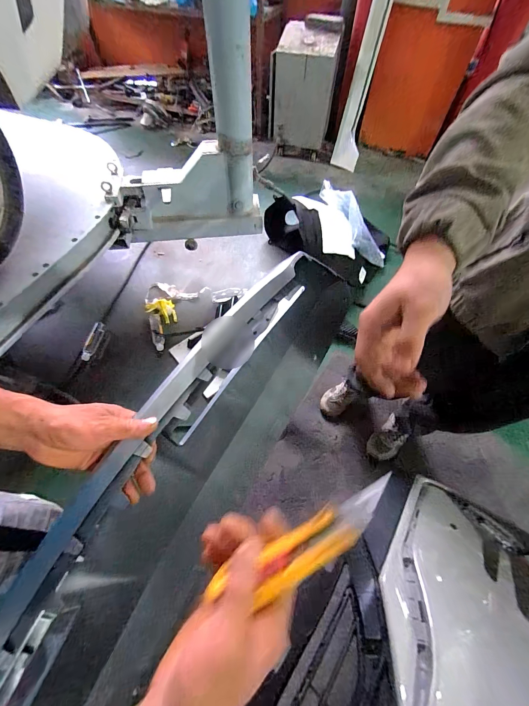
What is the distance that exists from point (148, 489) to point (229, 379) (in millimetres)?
217

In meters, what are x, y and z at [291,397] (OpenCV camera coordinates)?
(0.054, 0.090, 0.585)

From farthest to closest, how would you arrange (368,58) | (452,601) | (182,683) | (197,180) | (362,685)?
(368,58)
(197,180)
(452,601)
(362,685)
(182,683)

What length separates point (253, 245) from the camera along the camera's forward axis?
184.0cm

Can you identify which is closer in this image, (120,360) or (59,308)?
(120,360)

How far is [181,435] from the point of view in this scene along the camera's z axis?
0.470 m

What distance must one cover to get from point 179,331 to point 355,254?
1.092 m

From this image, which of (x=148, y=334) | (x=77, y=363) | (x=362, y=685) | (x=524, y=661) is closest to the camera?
(x=362, y=685)

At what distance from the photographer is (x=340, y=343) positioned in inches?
58.71

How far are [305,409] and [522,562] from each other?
86.0 centimetres

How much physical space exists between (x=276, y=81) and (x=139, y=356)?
213.1 cm

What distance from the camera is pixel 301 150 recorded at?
2.411 meters

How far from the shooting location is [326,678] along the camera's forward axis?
0.496m

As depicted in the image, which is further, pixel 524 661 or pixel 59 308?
pixel 59 308

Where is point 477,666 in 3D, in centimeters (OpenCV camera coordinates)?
(60.2, 88.3, 81.5)

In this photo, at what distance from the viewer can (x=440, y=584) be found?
3.248 ft

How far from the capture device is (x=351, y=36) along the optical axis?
6.050 ft

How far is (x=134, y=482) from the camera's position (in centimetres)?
33.9

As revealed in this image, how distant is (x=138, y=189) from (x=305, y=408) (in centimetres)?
121.5

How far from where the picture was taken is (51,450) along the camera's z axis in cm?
31.4

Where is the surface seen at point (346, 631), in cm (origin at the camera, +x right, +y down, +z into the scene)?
(15.1, 51.2, 53.0)

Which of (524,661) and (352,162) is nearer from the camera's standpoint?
(524,661)

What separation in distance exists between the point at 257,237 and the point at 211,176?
1.859ft
